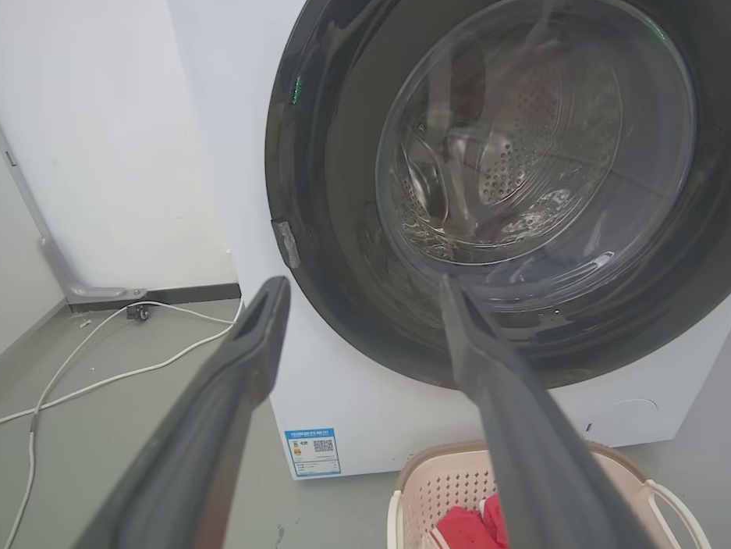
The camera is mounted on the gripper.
The distance from the camera to the basket at <438, 480> is 51 centimeters.
The depth at point <672, 212> is 37 centimeters.
Measured in 3D, the distance from the basket at <438, 480> to point <570, 135> is 45 centimeters.
